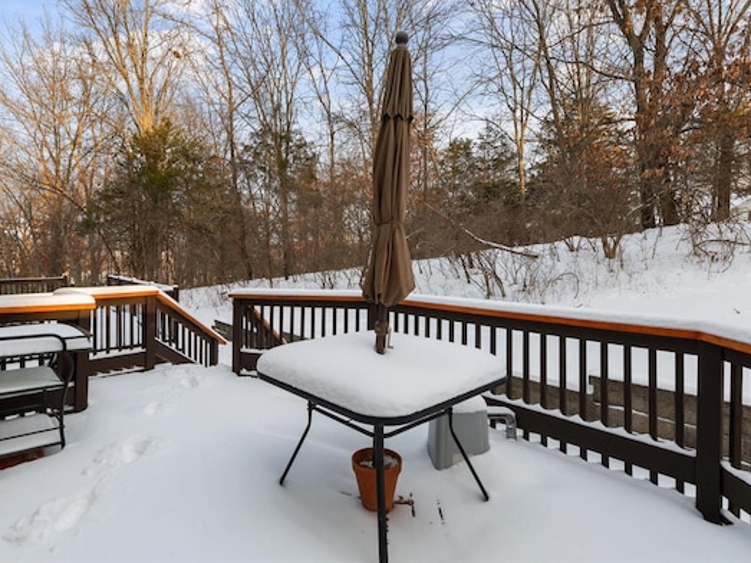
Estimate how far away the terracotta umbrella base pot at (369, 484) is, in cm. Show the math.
Opposite edges: (372, 448), (372, 512)
Actual span ≈ 30.5 cm
Span in pixels = 512 − 448 = 64 px
Focal length ≈ 460 px
Depth = focal length × actual span / span in pixels = 460 × 30.5 / 64 = 219.2 cm
